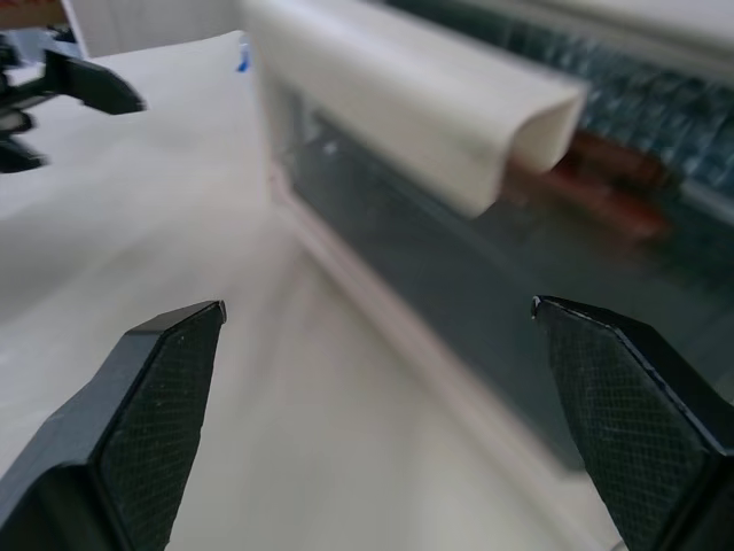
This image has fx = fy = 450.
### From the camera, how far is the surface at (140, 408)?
roughly 6.3 cm

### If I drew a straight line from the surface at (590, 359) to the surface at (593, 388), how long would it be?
roughly 0.5 cm

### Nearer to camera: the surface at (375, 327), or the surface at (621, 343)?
the surface at (621, 343)

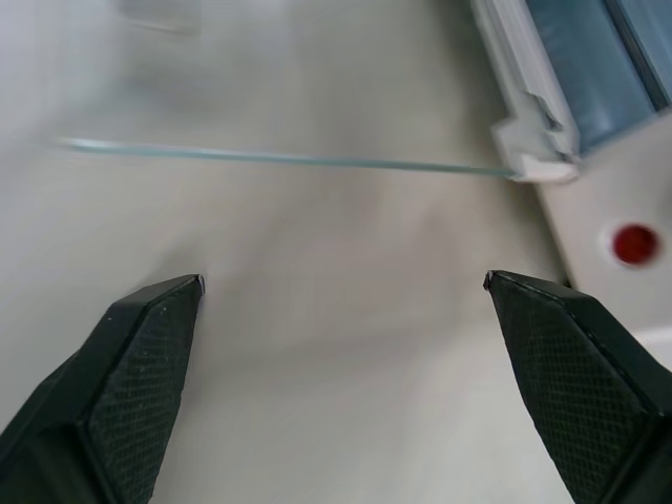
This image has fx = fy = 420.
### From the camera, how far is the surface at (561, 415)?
roughly 7.0 cm

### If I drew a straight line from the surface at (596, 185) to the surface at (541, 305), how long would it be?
roughly 8.6 cm

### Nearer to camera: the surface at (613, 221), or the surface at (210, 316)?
the surface at (210, 316)

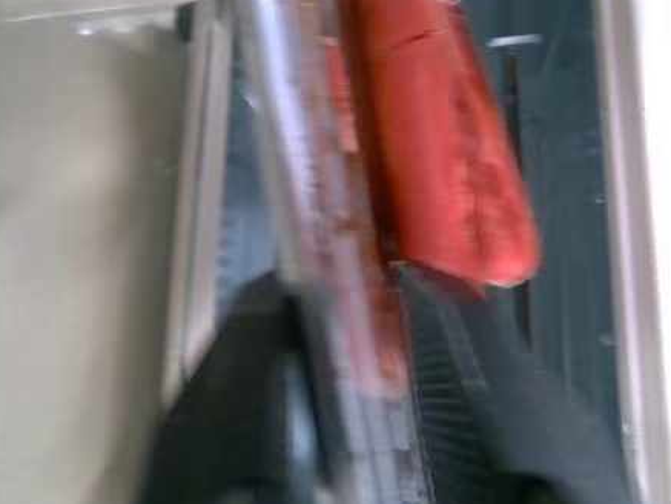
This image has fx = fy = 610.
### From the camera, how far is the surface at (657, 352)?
roughly 17.7 cm

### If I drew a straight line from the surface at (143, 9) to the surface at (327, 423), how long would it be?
roughly 22.3 cm

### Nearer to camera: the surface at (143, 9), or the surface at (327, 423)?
the surface at (327, 423)

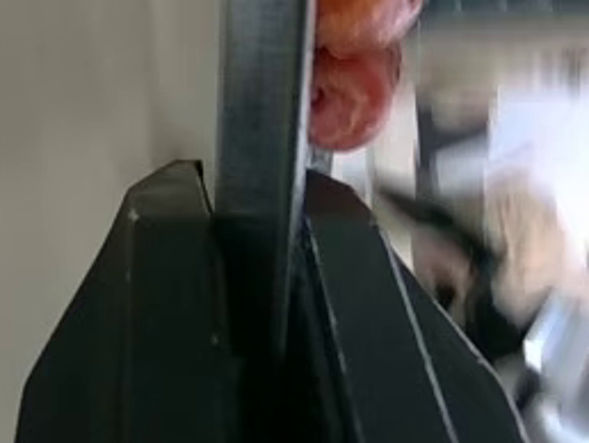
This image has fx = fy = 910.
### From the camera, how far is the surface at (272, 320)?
roughly 7.0 cm

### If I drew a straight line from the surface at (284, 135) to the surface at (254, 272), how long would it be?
roughly 1.1 cm

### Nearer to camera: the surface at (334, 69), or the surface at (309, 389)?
the surface at (309, 389)

